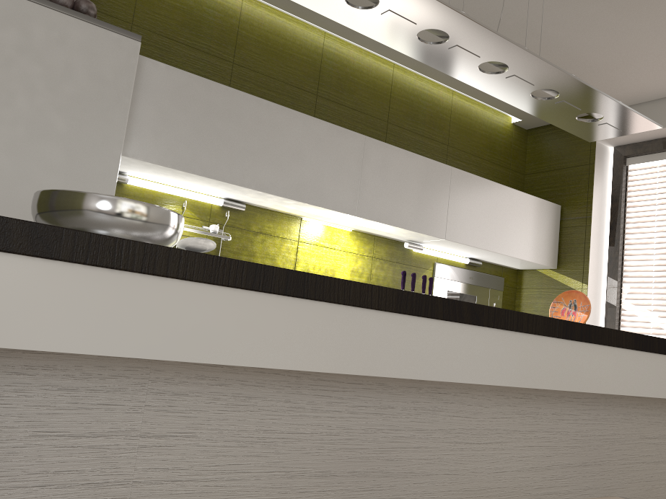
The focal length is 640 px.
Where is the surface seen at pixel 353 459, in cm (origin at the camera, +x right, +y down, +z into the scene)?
(5, 52, 160)

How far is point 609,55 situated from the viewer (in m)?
3.38

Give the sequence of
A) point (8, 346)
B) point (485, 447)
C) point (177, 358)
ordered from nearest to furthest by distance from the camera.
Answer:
point (8, 346)
point (177, 358)
point (485, 447)

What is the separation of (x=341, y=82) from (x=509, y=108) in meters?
1.30

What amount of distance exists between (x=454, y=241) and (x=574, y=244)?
1018mm

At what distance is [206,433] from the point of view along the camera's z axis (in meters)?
1.37

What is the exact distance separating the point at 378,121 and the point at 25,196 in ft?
7.02

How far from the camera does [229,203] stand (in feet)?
10.4

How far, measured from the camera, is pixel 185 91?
2.74 m

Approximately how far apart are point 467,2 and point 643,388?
1954mm

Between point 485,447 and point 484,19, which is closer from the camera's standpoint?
point 485,447

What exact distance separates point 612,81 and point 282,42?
1924 mm

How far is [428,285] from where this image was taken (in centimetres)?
399

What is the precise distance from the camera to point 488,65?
368 cm

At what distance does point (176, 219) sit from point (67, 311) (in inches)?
15.2

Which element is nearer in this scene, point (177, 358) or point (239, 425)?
point (177, 358)

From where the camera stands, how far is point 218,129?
2.83 meters

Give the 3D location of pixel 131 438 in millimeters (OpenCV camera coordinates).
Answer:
(-399, 374, 1282)

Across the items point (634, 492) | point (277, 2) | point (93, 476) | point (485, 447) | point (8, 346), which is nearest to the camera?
point (8, 346)

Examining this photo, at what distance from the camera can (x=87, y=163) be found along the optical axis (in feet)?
7.77

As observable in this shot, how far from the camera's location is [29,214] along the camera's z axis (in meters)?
2.25

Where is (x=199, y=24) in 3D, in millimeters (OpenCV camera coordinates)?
(-658, -1113, 3158)

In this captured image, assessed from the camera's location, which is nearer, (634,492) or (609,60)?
(634,492)
